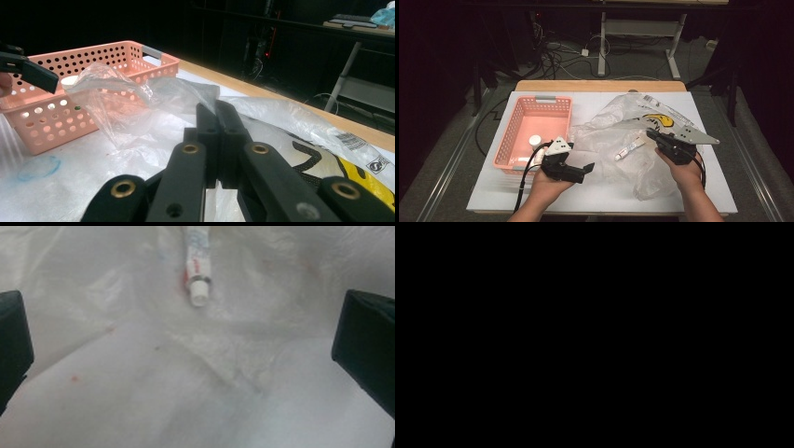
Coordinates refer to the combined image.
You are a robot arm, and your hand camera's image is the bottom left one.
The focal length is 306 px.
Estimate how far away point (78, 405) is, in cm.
18.7
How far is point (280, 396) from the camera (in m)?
0.21
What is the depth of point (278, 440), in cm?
19.3
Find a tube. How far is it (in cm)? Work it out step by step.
Position in the image: (196, 257)
Edge pixels: (184, 258), (209, 257)
Size in pixels = √((209 − 184)² + (258 − 257)²) = 25 px
Actual size ≈ 2.3 cm
Depth = focal length × actual size / size in pixels = 306 × 2.3 / 25 = 28.2 cm
